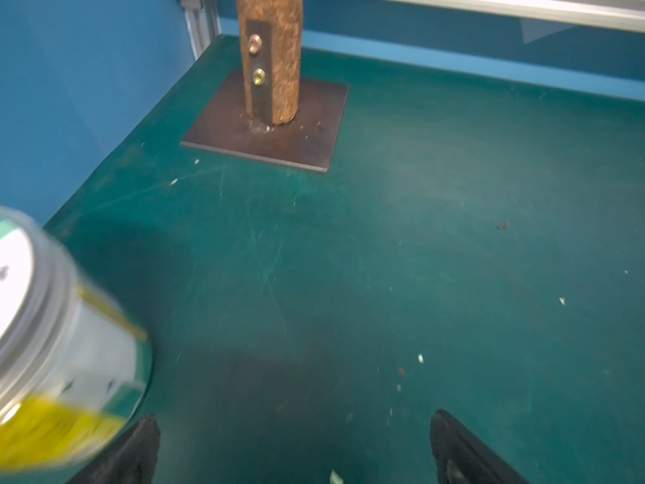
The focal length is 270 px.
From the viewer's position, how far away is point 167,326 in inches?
6.26

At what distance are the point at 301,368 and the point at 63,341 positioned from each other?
0.11m

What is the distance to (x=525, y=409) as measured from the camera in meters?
0.15

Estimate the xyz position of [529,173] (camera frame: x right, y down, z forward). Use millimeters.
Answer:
(187, -58, 273)

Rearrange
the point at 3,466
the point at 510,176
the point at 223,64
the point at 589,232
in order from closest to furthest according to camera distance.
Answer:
1. the point at 3,466
2. the point at 589,232
3. the point at 510,176
4. the point at 223,64

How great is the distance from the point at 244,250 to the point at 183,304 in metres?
0.05

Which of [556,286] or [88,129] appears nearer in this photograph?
[556,286]

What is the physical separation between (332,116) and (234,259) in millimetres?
185

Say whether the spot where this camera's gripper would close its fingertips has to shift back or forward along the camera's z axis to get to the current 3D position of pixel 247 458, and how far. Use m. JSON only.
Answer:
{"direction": "forward", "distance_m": 0.035}

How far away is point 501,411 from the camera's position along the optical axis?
0.501 feet

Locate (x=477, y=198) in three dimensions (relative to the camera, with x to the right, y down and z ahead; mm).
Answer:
(130, -33, 249)

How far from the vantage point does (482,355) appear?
17.0 cm

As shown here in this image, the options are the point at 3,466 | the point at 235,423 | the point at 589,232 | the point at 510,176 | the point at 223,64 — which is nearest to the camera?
the point at 3,466

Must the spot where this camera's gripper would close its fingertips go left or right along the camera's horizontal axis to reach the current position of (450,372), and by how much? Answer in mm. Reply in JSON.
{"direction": "right", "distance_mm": 83}

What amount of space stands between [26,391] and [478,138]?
0.37 meters

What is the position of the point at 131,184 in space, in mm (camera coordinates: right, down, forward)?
(-167, -46, 222)

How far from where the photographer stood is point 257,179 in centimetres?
23.7

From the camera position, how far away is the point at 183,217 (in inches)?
8.22

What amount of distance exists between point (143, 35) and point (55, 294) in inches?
12.49

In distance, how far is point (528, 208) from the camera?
24.8cm

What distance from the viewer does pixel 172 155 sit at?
0.806 feet

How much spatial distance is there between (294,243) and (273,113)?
0.428 ft

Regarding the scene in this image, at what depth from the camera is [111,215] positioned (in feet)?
0.66

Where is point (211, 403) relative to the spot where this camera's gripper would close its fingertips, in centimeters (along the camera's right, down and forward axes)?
(-5.2, 2.7, 4.7)

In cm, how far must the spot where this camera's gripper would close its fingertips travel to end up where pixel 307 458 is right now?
5.9

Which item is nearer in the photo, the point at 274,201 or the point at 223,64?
the point at 274,201

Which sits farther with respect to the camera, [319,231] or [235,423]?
[319,231]
